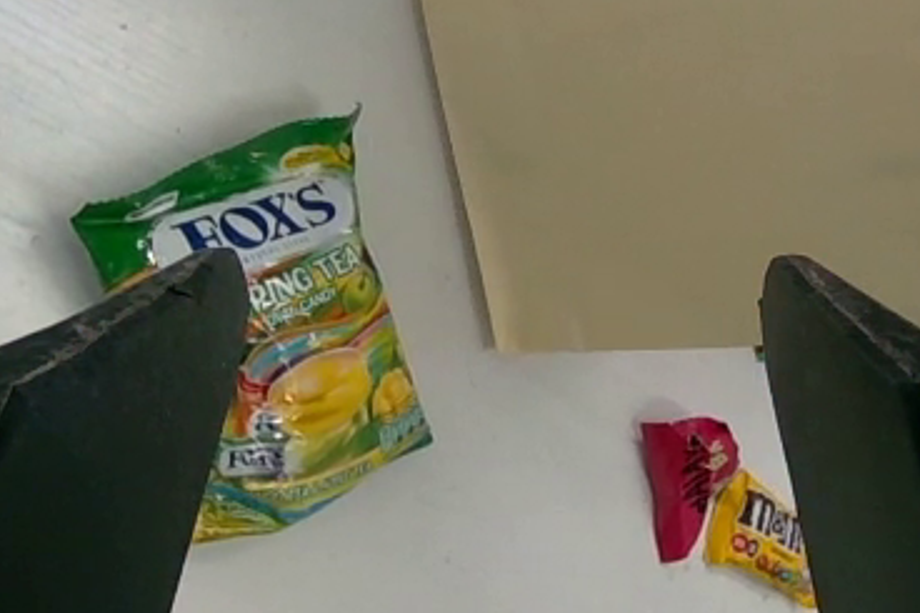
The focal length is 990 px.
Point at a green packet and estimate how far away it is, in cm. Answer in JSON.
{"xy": [328, 404], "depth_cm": 40.0}
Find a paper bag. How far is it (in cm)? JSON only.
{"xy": [716, 71], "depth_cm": 41.4}
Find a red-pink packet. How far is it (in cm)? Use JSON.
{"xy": [688, 454], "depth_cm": 59.4}
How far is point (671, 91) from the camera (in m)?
0.429
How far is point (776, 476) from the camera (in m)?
0.710
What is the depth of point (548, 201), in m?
0.481
